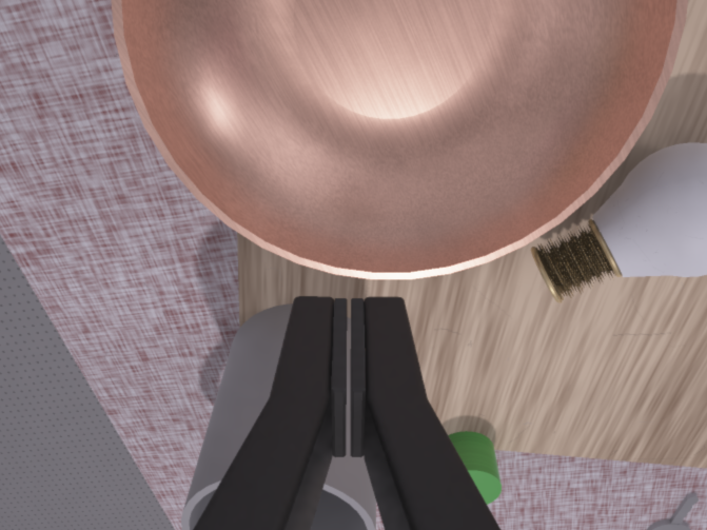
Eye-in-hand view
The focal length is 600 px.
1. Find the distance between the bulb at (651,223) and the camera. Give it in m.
The z-distance from the camera to the bulb at (651,223) is 0.211 m.
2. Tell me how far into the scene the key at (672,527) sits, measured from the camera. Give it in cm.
Seen from the camera, the key at (672,527) lies at a depth of 37.5 cm.
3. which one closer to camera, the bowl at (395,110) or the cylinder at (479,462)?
Out of the bowl at (395,110) and the cylinder at (479,462), closest to the camera is the bowl.
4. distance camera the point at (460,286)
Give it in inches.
Measured from the camera, the point at (460,286) is 10.9 in away.
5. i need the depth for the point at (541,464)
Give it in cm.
From the viewpoint of this photo, the point at (541,464) is 35.0 cm away.
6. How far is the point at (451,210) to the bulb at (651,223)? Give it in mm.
As the crow flies, the point at (451,210) to the bulb at (651,223) is 70 mm.
